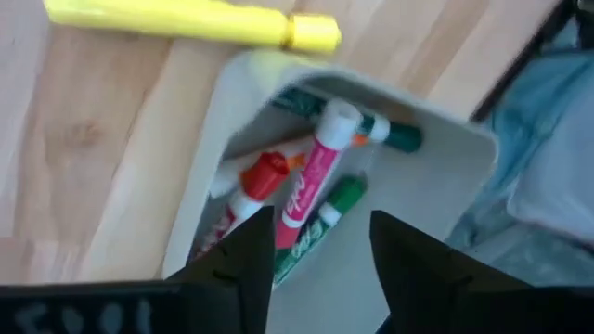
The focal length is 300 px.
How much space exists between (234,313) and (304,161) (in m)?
0.126

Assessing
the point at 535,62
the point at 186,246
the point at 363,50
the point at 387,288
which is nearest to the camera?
the point at 387,288

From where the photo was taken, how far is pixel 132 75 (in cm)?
14.1

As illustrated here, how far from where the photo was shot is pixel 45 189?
15.2 centimetres

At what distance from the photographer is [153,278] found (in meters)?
0.212

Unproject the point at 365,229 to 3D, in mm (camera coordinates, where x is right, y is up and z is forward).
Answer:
(49, -44, 223)

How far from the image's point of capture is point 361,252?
0.731ft

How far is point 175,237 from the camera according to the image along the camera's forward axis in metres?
0.176

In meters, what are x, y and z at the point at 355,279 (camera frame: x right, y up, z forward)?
(0.042, -0.082, 0.224)

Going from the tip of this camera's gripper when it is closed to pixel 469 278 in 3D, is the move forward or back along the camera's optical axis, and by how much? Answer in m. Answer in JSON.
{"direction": "back", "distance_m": 0.049}

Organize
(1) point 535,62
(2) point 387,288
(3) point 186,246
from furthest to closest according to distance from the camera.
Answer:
(1) point 535,62 > (3) point 186,246 > (2) point 387,288

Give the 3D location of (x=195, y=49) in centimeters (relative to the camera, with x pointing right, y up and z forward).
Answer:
(-5.1, 5.9, 14.6)

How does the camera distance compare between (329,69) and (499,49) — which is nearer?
(329,69)

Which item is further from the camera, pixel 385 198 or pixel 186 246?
pixel 385 198

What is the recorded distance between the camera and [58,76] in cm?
13.0

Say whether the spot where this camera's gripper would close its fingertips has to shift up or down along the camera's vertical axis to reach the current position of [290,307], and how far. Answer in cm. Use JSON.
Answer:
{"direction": "down", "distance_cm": 9.2}

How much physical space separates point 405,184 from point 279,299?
0.448ft

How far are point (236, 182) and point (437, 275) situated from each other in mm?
131

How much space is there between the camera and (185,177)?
180 millimetres

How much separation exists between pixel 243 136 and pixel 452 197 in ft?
0.412

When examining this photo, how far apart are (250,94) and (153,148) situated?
0.087 meters

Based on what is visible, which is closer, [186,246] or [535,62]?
[186,246]

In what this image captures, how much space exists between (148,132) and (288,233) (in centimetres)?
10.0

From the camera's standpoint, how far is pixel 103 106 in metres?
0.143

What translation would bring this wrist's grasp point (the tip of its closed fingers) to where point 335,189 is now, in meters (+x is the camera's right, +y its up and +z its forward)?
(0.016, 0.004, 0.114)

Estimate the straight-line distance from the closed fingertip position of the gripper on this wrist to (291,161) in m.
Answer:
0.072

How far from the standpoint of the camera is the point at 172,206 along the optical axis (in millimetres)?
187
